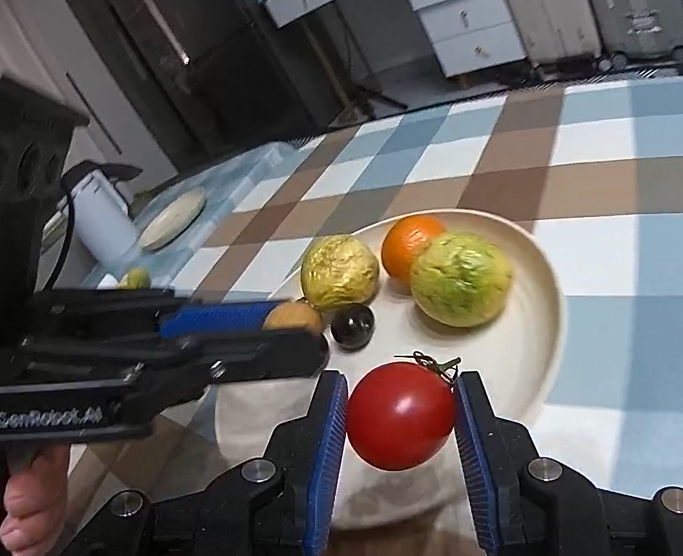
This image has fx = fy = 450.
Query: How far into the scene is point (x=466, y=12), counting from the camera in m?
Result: about 1.406 m
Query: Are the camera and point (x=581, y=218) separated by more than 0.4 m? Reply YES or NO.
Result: NO
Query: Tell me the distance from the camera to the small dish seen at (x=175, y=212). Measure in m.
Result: about 0.980 m
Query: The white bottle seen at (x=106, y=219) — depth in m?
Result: about 1.052 m
